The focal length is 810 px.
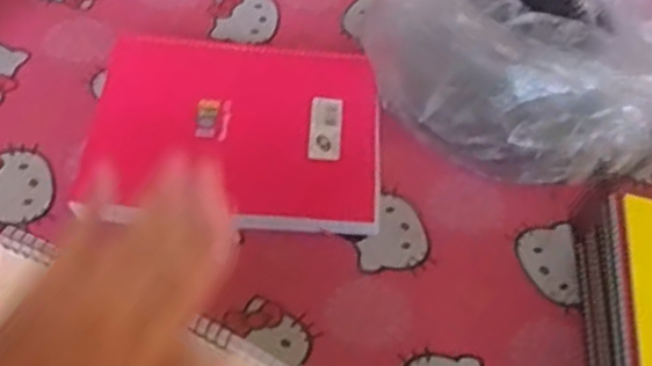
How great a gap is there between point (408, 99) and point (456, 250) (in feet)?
0.47

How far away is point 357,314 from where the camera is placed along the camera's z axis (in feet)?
2.12

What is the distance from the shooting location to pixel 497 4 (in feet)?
2.26

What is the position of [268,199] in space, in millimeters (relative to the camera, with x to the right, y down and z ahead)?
(-47, 14, 680)

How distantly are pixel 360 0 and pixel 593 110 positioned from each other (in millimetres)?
289

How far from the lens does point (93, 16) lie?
33.10 inches

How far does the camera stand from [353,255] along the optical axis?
680mm

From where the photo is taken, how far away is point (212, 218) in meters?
0.39

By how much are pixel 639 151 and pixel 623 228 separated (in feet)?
0.53

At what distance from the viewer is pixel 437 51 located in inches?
27.31

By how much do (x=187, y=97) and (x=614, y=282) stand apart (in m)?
0.40

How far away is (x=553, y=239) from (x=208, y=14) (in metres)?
0.42

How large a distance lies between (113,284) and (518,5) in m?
0.45

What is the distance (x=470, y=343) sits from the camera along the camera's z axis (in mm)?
634

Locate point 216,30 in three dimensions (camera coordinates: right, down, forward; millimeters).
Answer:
(-112, -157, 837)

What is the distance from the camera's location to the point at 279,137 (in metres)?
0.72

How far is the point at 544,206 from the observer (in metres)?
0.72

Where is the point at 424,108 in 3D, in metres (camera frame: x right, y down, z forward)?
(0.087, -0.066, 0.713)
